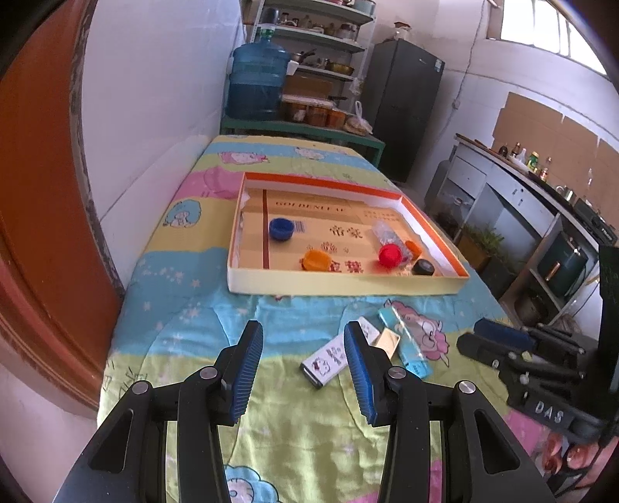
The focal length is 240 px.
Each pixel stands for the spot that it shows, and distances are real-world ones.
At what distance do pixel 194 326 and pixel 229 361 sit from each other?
4.70 inches

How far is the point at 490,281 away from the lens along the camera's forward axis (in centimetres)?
106.0

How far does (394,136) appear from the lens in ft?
6.276

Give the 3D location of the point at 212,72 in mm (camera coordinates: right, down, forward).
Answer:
(-257, -537, 467)

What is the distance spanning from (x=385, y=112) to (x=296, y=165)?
1.813m

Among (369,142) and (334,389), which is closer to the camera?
(334,389)

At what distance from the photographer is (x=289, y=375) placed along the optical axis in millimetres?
171

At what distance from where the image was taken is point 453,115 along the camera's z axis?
1.625 m

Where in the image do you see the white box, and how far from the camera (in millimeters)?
[325, 358], 179 millimeters

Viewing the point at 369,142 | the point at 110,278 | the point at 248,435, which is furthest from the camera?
the point at 369,142

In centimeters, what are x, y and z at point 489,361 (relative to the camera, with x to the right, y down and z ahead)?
(12.9, 6.8, 12.0)

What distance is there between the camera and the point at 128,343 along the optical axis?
0.153 metres

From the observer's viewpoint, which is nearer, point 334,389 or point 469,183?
point 334,389

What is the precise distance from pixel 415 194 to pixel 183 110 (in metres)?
2.319

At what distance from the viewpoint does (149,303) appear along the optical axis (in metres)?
0.187

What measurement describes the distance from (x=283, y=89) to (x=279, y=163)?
0.718 meters

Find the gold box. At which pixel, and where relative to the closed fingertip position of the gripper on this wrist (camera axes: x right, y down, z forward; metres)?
[389, 343], offset (0.074, 0.033, 0.062)

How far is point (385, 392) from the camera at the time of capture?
0.232 ft

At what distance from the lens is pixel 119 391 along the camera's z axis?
4.74 inches
